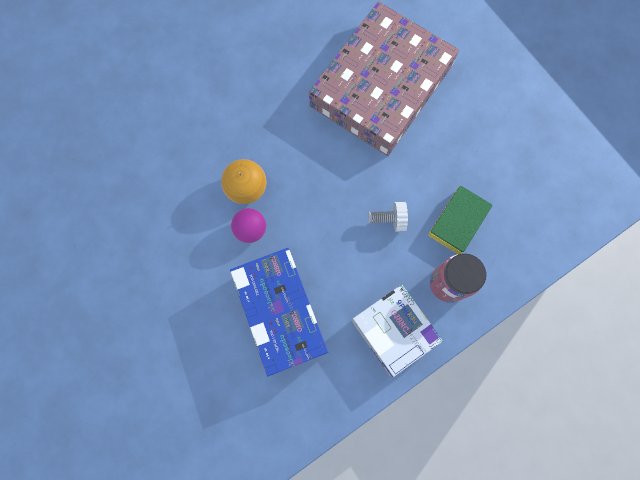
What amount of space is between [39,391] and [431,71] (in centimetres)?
81.5

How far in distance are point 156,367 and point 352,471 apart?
77.0 centimetres

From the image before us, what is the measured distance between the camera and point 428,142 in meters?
0.895

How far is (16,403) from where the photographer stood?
0.803 metres

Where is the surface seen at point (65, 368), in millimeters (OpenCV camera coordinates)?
(-402, 203, 814)

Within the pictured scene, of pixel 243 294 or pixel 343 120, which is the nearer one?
pixel 243 294

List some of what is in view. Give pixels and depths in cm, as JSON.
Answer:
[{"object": "ball", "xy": [248, 225], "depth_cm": 80.6}, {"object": "box", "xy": [278, 312], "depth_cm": 76.7}]

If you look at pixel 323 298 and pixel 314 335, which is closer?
pixel 314 335

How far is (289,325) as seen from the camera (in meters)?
0.763

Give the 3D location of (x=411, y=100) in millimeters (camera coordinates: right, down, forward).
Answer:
(151, -231, 853)

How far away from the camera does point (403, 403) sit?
1.403 metres

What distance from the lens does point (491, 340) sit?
4.722 ft

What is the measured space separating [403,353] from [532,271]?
0.263 m

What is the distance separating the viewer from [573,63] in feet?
3.042

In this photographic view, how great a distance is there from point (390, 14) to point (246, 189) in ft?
1.301

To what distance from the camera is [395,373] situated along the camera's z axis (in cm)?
76.6

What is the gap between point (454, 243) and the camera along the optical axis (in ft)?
2.712

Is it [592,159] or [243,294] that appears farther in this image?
[592,159]
